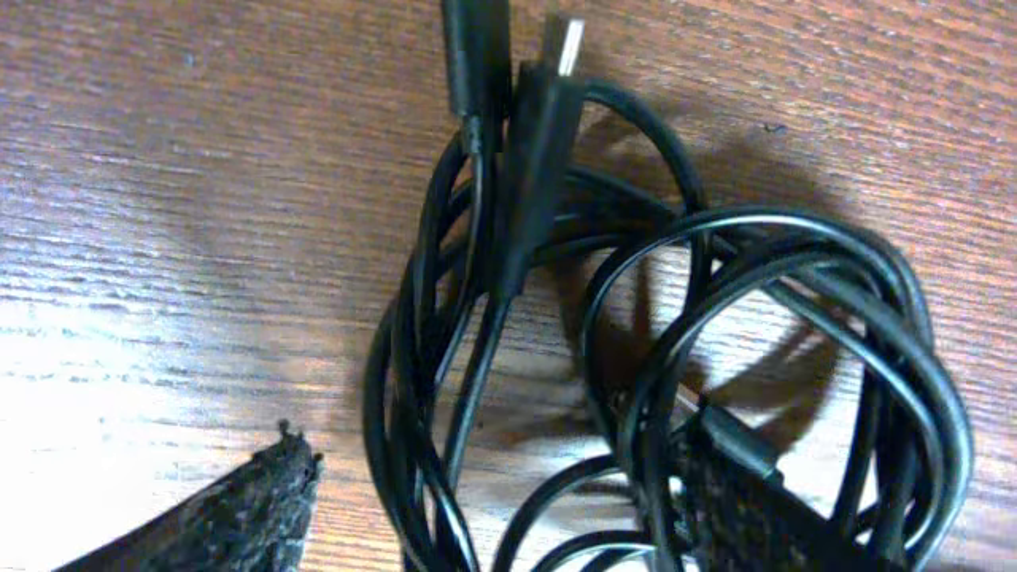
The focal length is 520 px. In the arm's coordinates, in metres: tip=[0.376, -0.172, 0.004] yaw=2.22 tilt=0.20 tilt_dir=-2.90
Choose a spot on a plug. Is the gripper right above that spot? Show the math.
Plug: at (549, 89)
Going straight down, the gripper lands at: (500, 433)
Error right in the image ≈ 0.004 m
Error up in the image ≈ 0.065 m
Image right, in the arm's axes = (cos(yaw), sin(yaw)) = (cos(2.22), sin(2.22)) = (-0.605, 0.797)
Image up, in the arm's axes = (-sin(yaw), cos(yaw)) = (-0.797, -0.605)
Move = error right × image right + error up × image up = 0.004 × (-0.605, 0.797) + 0.065 × (-0.797, -0.605) = (-0.054, -0.036) m
New position = tip + move = (0.376, -0.172) + (-0.054, -0.036) = (0.322, -0.208) m
Distance to move = √((-0.054)² + (-0.036)²) = 0.065 m
Lined up (within 0.02 m)? 0.065 ≥ 0.02, so no
